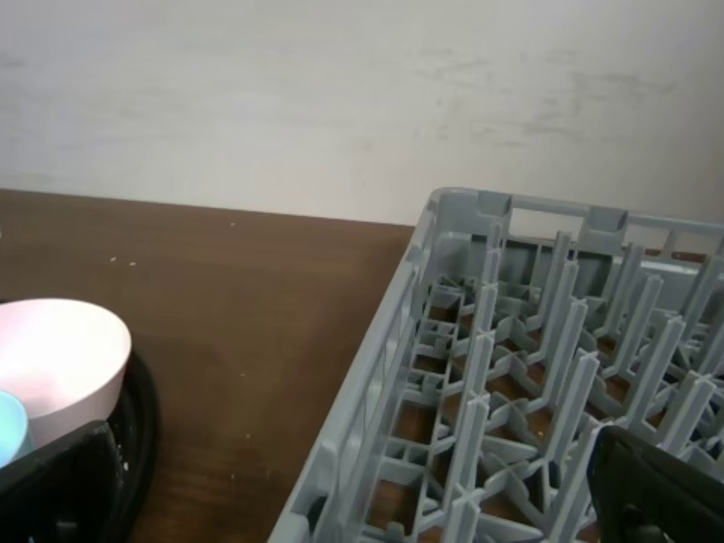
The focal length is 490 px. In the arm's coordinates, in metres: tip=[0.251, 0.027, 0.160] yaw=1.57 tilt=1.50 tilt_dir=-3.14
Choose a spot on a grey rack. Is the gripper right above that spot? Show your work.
Grey rack: pixel (540, 340)
Spot straight below the gripper: below the image
Offset right in the image ≈ 0.154 m
Offset up in the image ≈ 0.247 m
Image right, in the arm's axes = (cos(yaw), sin(yaw)) = (cos(1.57), sin(1.57)) = (0.001, 1.000)
Image up, in the arm's axes = (-sin(yaw), cos(yaw)) = (-1.000, 0.001)
Move = offset right × image right + offset up × image up = 0.154 × (0.001, 1.000) + 0.247 × (-1.000, 0.001) = (-0.247, 0.154) m
New position = tip + move = (0.251, 0.027) + (-0.247, 0.154) = (0.004, 0.181) m
Length of the move = √((-0.247)² + 0.154²) = 0.291 m
Lined up (within 0.02 m)? 0.291 ≥ 0.02, so no
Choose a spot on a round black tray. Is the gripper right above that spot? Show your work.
Round black tray: pixel (134, 417)
Spot straight below the gripper: below the image
Offset right in the image ≈ -0.129 m
Offset up in the image ≈ 0.154 m
Image right, in the arm's axes = (cos(yaw), sin(yaw)) = (cos(1.57), sin(1.57)) = (0.001, 1.000)
Image up, in the arm's axes = (-sin(yaw), cos(yaw)) = (-1.000, 0.001)
Move = offset right × image right + offset up × image up = -0.129 × (0.001, 1.000) + 0.154 × (-1.000, 0.001) = (-0.154, -0.129) m
New position = tip + move = (0.251, 0.027) + (-0.154, -0.129) = (0.097, -0.102) m
Length of the move = √((-0.154)² + (-0.129)²) = 0.201 m
Lined up (within 0.02 m)? 0.201 ≥ 0.02, so no
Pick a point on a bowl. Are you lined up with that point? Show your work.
Bowl: pixel (41, 349)
Spot straight below the gripper: below the image
Offset right in the image ≈ -0.214 m
Offset up in the image ≈ 0.206 m
Image right, in the arm's axes = (cos(yaw), sin(yaw)) = (cos(1.57), sin(1.57)) = (0.001, 1.000)
Image up, in the arm's axes = (-sin(yaw), cos(yaw)) = (-1.000, 0.001)
Move = offset right × image right + offset up × image up = -0.214 × (0.001, 1.000) + 0.206 × (-1.000, 0.001) = (-0.206, -0.214) m
New position = tip + move = (0.251, 0.027) + (-0.206, -0.214) = (0.045, -0.187) m
Length of the move = √((-0.206)² + (-0.214)²) = 0.297 m
Lined up (within 0.02 m)? 0.297 ≥ 0.02, so no
